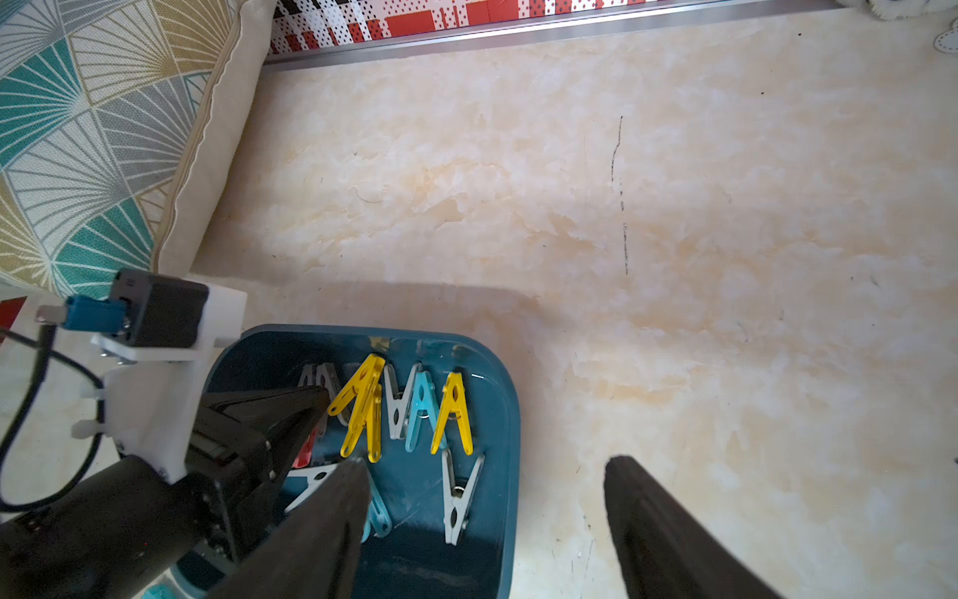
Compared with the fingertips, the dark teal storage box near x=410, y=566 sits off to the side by 2.0 inches left.
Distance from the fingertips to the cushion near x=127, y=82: 16.7 inches.
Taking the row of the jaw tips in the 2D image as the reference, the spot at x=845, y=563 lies below it.
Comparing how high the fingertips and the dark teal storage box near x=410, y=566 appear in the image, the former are higher.
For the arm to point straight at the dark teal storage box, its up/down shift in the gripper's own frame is 7.0 inches down.
